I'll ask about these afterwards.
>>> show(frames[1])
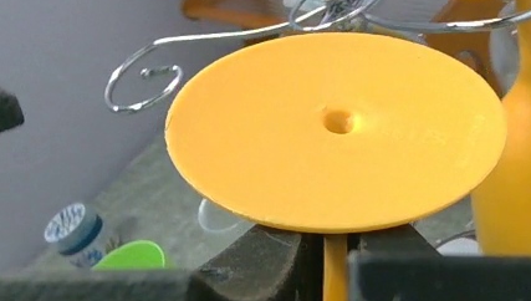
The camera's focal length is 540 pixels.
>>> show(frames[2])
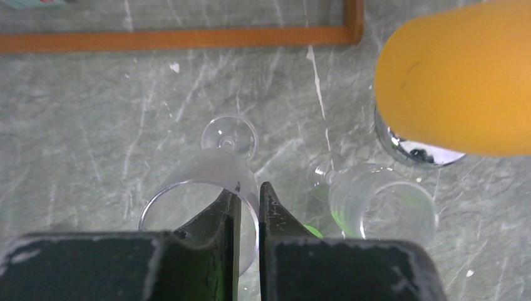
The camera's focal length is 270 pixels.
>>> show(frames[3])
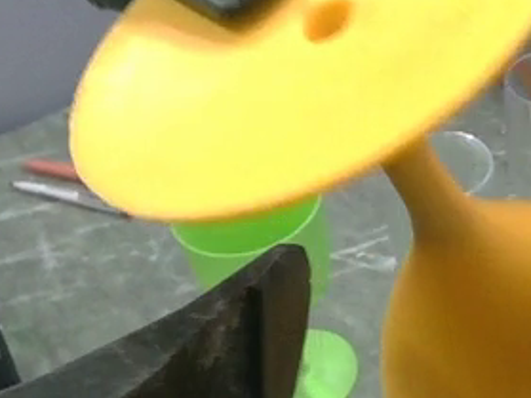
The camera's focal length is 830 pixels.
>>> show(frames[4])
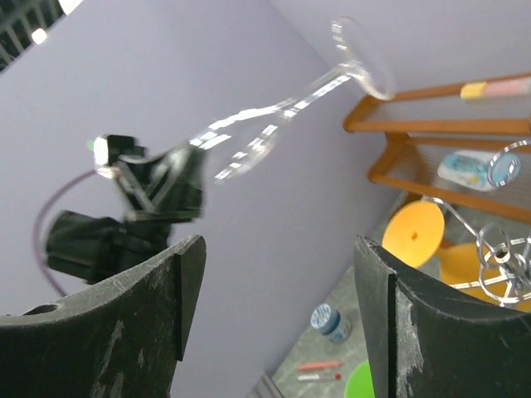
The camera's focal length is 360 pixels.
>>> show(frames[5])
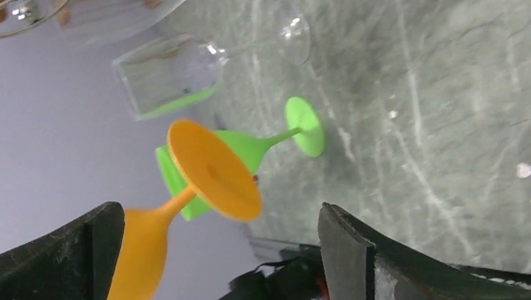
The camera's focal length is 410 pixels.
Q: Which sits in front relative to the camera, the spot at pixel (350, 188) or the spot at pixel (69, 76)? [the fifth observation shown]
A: The spot at pixel (350, 188).
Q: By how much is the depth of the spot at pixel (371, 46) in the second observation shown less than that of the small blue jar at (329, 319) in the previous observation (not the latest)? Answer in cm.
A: 44 cm.
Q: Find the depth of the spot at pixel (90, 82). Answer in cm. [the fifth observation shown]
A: Roughly 85 cm.
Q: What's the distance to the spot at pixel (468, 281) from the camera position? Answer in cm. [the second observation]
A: Roughly 39 cm.
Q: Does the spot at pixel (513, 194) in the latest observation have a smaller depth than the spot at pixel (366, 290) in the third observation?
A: Yes.
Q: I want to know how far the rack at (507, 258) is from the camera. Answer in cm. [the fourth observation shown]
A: Roughly 26 cm.
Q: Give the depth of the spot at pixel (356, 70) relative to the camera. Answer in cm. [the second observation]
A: Roughly 36 cm.
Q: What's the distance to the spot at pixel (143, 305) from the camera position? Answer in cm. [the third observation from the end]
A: Roughly 67 cm.
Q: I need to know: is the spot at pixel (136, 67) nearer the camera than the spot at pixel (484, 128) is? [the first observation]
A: No.
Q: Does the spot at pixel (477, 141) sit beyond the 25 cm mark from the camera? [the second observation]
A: No.
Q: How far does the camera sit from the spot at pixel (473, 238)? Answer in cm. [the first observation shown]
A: Roughly 49 cm.
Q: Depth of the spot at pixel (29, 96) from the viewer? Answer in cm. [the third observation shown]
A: Roughly 91 cm.
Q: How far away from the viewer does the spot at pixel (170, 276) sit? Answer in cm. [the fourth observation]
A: Roughly 11 cm.
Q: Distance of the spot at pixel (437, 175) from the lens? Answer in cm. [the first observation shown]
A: Roughly 10 cm.
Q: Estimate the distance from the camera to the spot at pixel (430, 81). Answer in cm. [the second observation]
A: Roughly 14 cm.
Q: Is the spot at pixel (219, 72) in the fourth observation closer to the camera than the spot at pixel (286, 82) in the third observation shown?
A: No.
